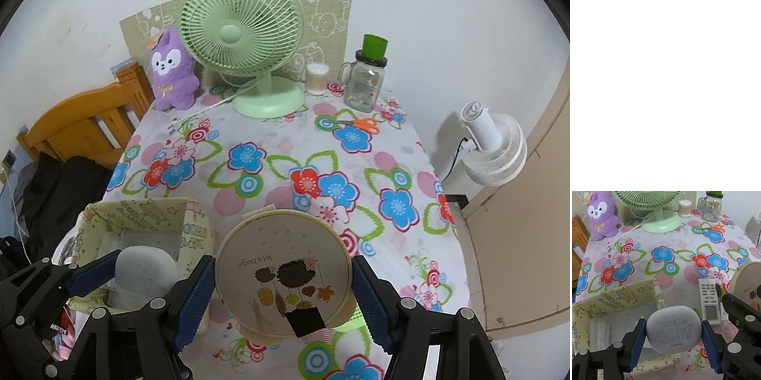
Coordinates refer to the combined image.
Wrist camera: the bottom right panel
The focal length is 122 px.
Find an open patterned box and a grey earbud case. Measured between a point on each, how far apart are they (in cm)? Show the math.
Open patterned box: at (623, 294), depth ≈ 22.8 cm
Grey earbud case: at (673, 329), depth ≈ 10.4 cm
Offset across the image ≈ 10.1 cm
Depth offset = 22.8 - 10.4 = 12.4 cm
Distance = √(offset across the image² + depth offset²) = √(10.1² + 12.4²) = 16.0 cm
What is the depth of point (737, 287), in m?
0.106
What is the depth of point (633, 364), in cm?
6.8
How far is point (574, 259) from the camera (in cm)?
51.6
